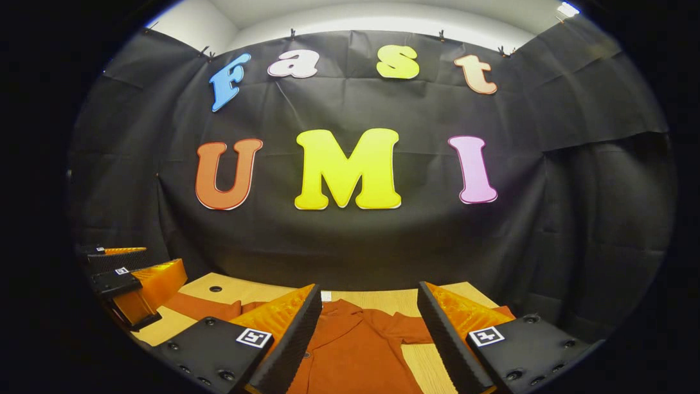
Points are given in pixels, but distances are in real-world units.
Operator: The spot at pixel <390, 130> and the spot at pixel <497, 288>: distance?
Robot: around 91.5 centimeters
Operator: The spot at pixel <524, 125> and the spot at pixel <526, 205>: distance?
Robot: around 45.2 centimeters
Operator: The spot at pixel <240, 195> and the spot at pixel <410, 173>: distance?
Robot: around 62.8 centimeters
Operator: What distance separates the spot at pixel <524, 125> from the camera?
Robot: around 67.5 centimeters
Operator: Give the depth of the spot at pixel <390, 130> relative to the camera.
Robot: around 71.1 centimeters
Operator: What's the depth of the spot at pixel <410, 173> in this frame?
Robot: around 69.6 centimeters
